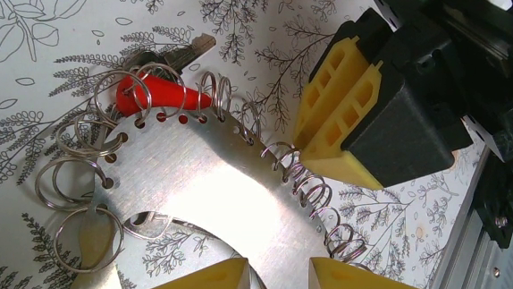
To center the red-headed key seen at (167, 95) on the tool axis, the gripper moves 4.8 centimeters to the left and 2.5 centimeters up.
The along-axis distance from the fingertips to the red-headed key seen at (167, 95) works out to 7.7 centimeters.
